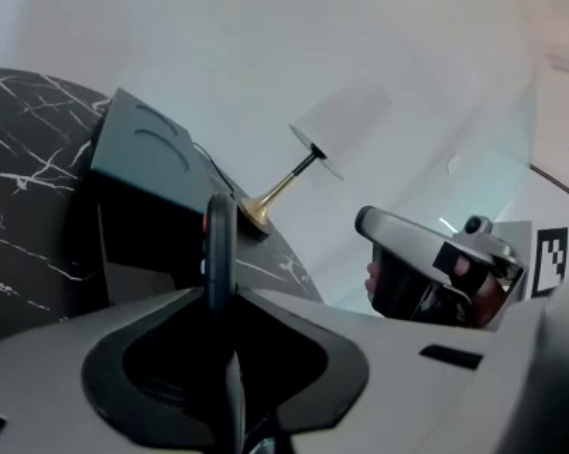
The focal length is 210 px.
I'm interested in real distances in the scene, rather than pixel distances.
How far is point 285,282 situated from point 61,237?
384 mm

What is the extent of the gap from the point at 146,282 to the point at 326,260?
904 mm

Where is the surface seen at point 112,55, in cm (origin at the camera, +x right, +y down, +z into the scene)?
(-38.5, -40.4, 28.5)

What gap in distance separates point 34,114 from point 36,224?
0.174m

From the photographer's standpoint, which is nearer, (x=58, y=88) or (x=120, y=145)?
(x=120, y=145)

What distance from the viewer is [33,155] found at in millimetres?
106

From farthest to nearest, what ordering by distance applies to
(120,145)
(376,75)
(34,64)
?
(376,75) > (34,64) > (120,145)

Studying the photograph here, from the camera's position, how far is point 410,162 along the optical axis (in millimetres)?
829

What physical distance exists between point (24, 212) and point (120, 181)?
0.294 feet

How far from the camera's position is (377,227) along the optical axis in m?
0.168

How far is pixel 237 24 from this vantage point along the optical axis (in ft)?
1.174

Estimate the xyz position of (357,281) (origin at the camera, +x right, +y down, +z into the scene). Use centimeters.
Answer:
(40.7, 30.1, 122.6)

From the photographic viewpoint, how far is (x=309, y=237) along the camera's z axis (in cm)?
88.9

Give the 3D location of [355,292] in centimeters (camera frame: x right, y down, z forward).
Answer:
(35.1, 32.3, 109.1)

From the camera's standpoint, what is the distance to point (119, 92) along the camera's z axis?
20.5cm

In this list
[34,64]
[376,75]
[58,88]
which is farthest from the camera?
[376,75]

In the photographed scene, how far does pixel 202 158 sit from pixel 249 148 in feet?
0.472

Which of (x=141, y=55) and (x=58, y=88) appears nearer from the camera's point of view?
(x=58, y=88)

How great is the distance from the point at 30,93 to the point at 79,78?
0.297 metres

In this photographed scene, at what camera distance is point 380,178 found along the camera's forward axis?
0.820 m

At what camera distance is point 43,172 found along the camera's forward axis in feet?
0.370

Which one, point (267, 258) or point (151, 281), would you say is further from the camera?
point (267, 258)

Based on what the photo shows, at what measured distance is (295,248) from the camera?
90.3 cm
